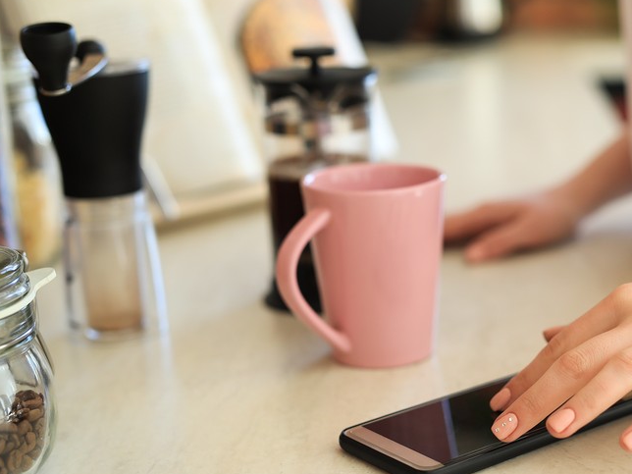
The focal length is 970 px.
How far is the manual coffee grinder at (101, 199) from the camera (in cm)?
68.0
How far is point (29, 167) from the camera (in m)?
0.866
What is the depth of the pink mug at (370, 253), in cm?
64.1
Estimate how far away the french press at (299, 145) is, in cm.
75.5
